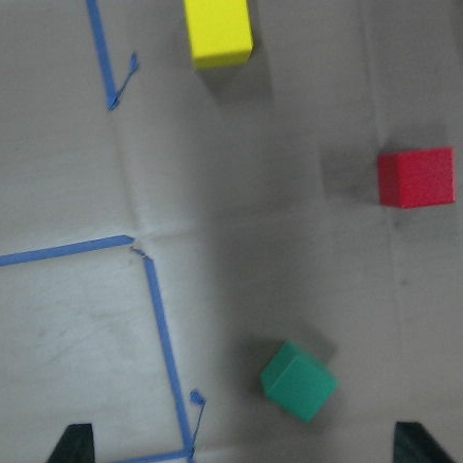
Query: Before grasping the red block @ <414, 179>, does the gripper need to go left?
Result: no
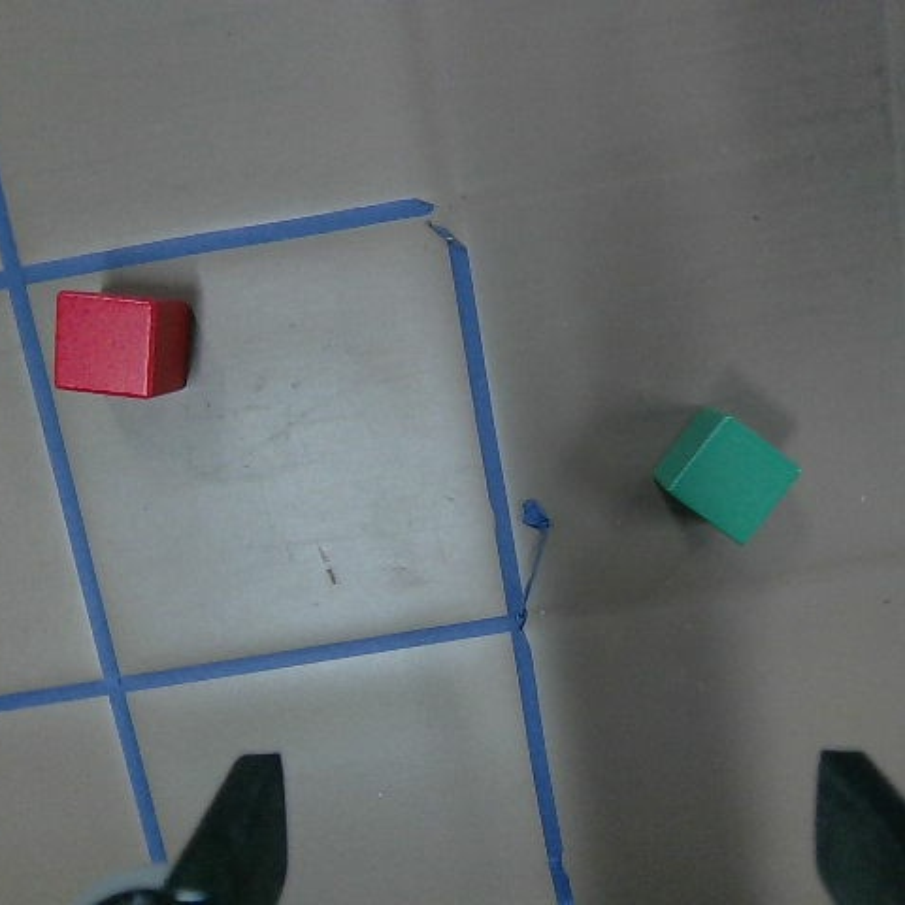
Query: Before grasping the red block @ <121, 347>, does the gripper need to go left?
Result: yes
